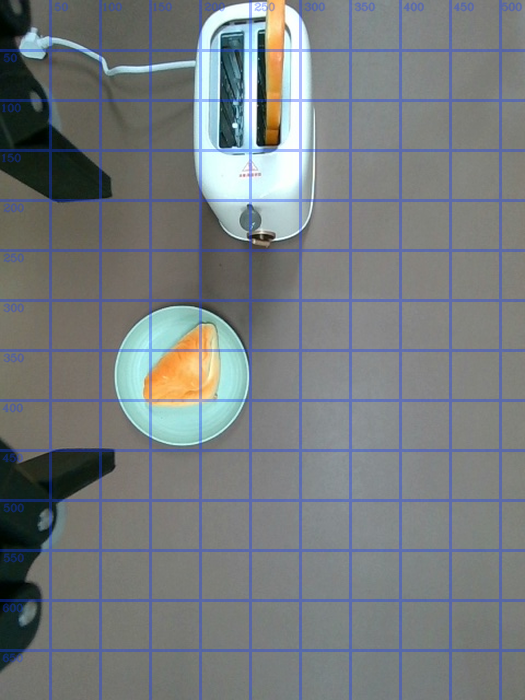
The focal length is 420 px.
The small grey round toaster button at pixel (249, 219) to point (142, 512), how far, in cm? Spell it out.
Forty-five centimetres.
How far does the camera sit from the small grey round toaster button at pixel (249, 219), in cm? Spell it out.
Forty-seven centimetres.
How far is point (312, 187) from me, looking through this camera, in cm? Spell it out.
Fifty-eight centimetres.
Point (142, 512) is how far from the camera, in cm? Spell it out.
Sixty-three centimetres.
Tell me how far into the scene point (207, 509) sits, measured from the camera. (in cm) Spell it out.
Sixty-two centimetres.
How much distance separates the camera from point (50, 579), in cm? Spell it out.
Sixty-five centimetres.
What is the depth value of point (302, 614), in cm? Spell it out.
Sixty centimetres.
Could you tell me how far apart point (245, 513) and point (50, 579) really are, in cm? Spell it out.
Thirty-three centimetres.
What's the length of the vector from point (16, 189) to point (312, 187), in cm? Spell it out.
Forty-seven centimetres.
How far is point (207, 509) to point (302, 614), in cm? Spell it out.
Twenty centimetres.
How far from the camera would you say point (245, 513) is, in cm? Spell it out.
Sixty-one centimetres.
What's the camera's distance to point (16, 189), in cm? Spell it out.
Sixty-six centimetres.
